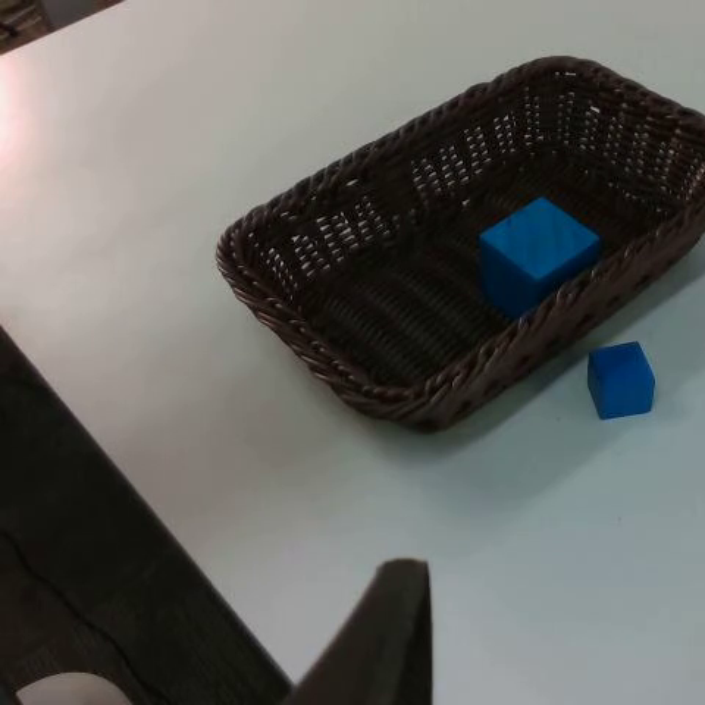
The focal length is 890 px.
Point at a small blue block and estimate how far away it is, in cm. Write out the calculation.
Position in the image: (622, 382)
Edge pixels: (614, 345), (627, 415)
Size in the image = √((627 - 614)² + (415 - 345)²) = 71 px
True size ≈ 3.9 cm
Distance from the camera = focal length · true size / size in the image = 890 · 3.9 / 71 = 48.9 cm
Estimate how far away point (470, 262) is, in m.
0.583
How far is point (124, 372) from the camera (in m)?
0.554
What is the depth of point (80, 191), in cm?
68.4
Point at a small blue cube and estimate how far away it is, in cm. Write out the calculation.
Position in the image: (533, 250)
Edge pixels: (484, 288), (576, 220)
Size in the image = √((576 - 484)² + (288 - 220)²) = 114 px
True size ≈ 6.8 cm
Distance from the camera = focal length · true size / size in the image = 890 · 6.8 / 114 = 53.1 cm
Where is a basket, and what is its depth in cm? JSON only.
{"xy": [354, 265], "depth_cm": 57.9}
